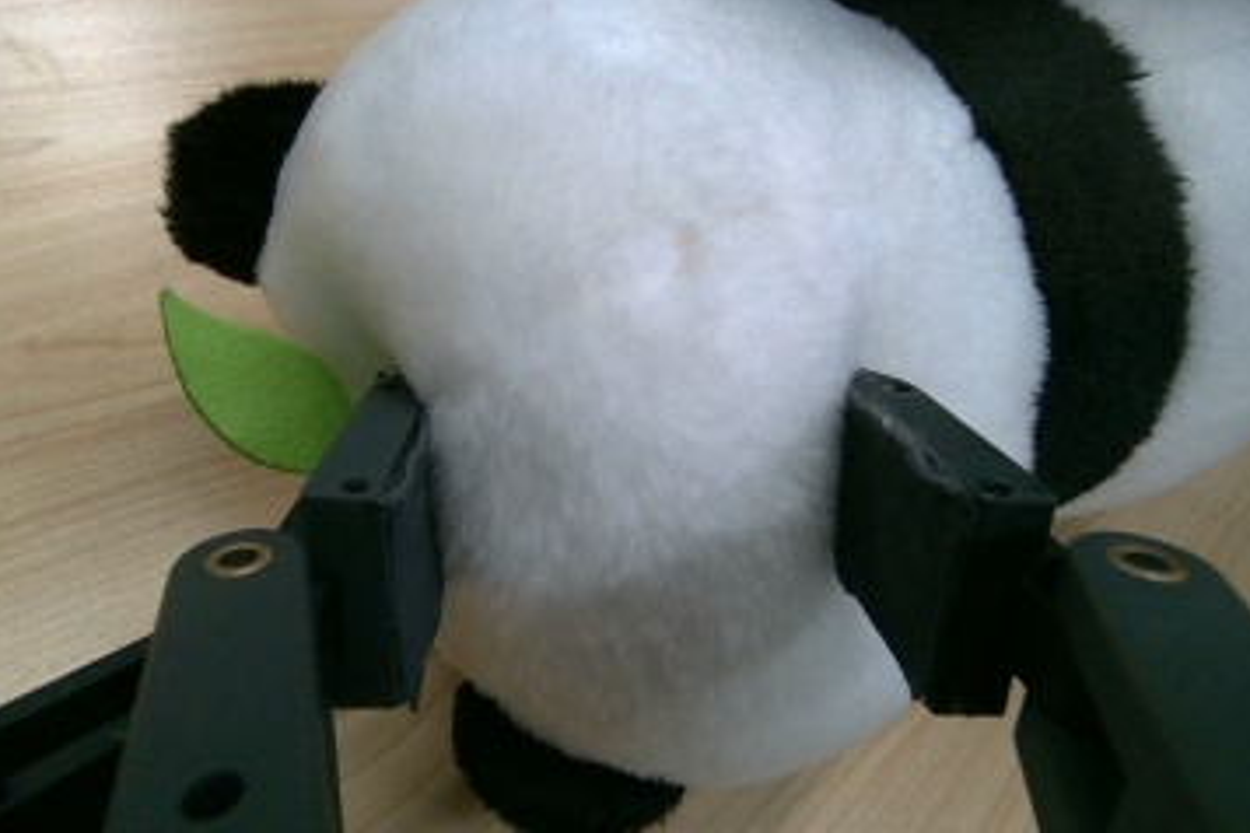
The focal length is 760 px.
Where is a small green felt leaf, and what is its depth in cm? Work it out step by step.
Pixel: (264, 390)
Edges: (215, 433), (265, 333)
Apparent size = sqrt((265 - 215)**2 + (433 - 333)**2) = 112 px
Physical size ~ 1.8 cm
Depth = focal length * physical size / apparent size = 760 * 1.8 / 112 = 12.2 cm
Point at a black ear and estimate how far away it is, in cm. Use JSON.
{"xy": [232, 141], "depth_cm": 11.1}
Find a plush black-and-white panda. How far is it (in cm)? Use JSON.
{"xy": [639, 208], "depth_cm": 8.3}
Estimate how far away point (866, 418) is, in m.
0.082
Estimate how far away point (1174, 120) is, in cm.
11.6
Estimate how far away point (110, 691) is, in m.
0.066
